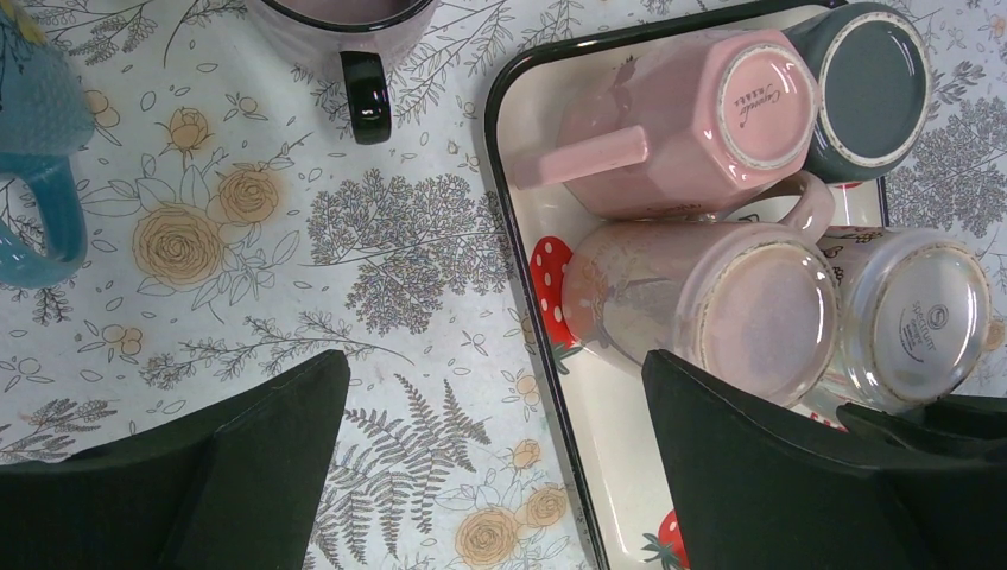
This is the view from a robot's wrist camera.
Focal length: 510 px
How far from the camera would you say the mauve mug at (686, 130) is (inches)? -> 7.7 inches.
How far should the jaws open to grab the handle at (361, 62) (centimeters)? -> 1.5 centimeters.
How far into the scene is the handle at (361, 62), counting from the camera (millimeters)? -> 188 millimeters.
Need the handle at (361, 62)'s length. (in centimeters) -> 3.4 centimeters.
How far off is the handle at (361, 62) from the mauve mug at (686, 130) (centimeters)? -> 12.5 centimeters.
